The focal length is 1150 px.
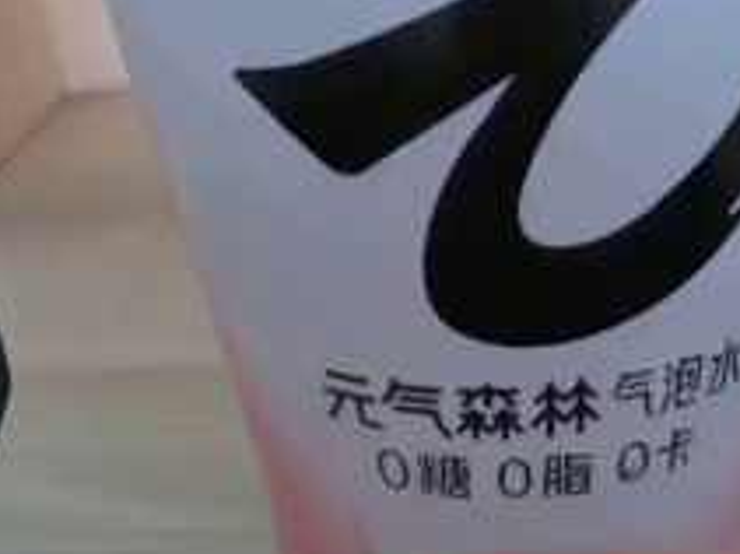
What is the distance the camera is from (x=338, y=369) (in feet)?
0.292

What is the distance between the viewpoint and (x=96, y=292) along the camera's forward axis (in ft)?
1.082

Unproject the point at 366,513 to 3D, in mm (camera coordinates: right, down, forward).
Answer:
(0, 21, 98)

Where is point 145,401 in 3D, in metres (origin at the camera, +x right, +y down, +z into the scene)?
(-0.055, 0.031, 0.278)

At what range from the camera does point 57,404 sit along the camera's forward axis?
28.1 centimetres

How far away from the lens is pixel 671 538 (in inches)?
3.89

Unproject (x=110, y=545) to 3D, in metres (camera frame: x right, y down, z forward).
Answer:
(-0.054, 0.056, 0.233)

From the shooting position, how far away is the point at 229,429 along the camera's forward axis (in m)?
0.265

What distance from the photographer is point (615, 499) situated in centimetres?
9.4

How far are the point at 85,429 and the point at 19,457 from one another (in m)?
0.017

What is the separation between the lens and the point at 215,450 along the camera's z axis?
10.17 inches

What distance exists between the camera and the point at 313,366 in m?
0.090

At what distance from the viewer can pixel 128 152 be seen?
16.61 inches
